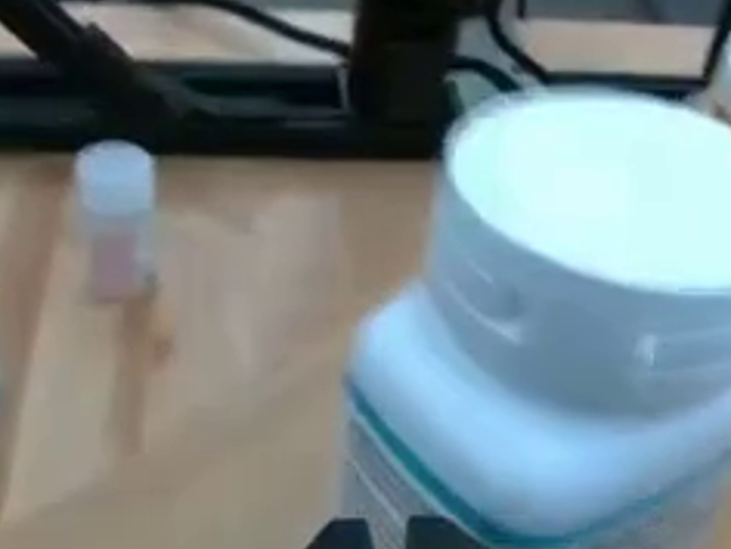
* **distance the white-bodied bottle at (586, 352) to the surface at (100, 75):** 17.5 inches
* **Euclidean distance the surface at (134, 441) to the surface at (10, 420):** 2.0 inches
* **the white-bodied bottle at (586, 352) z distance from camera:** 4.0 inches
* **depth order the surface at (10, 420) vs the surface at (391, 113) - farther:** The surface at (391, 113)
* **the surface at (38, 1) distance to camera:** 19.0 inches
